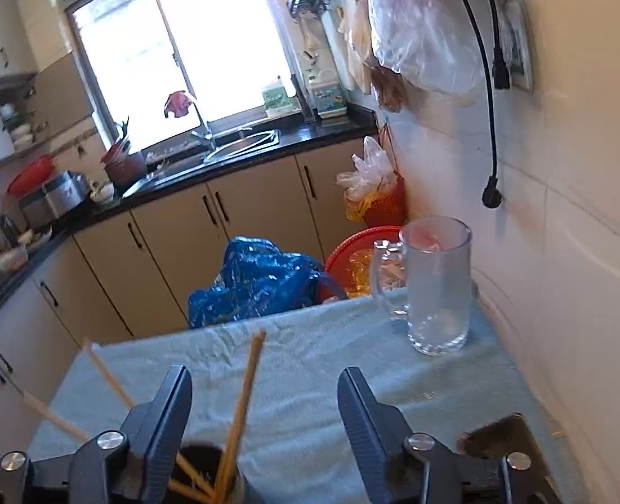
(1) farther from camera: the spot at pixel (251, 460) or the spot at pixel (32, 84)?
Solution: spot at pixel (32, 84)
(2) Figure out the depth difference between the spot at pixel (90, 389) and the closer spot at pixel (39, 473)
Report lengths in m.
Solution: 0.406
(3) Are the camera and the spot at pixel (183, 291) less than 3m apart? Answer yes or no.
Solution: yes
(4) Depth to the spot at pixel (435, 295), please. Report lengths in m.
Solution: 0.367
(5) distance from camera to the spot at pixel (390, 178)? Report lengths in m.
Solution: 1.113
(6) Distance, the spot at pixel (32, 84) to the spot at pixel (251, 460)? Report lengths in m.
Solution: 2.278
